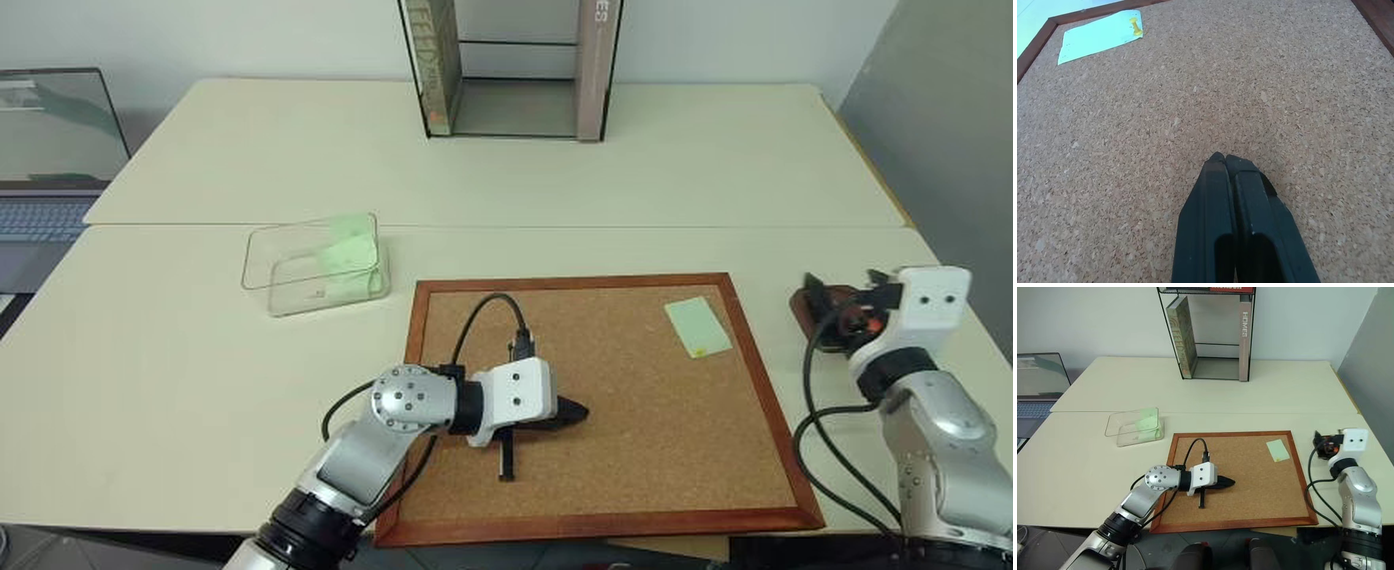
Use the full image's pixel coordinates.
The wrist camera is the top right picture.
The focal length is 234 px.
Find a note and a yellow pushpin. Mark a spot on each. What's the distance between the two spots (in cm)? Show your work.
Note: pixel (1100, 36), depth ~ 20.4 cm
Yellow pushpin: pixel (1136, 26), depth ~ 20.0 cm
Difference across the image ~ 3.4 cm
Depth difference = 20.4 - 20.0 = 0.4 cm
Total distance = sqrt(difference across the image**2 + depth difference**2) = sqrt(3.4**2 + 0.4**2) = 3.4 cm
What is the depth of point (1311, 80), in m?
0.126
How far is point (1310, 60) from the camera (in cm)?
13.4
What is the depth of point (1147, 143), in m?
0.123
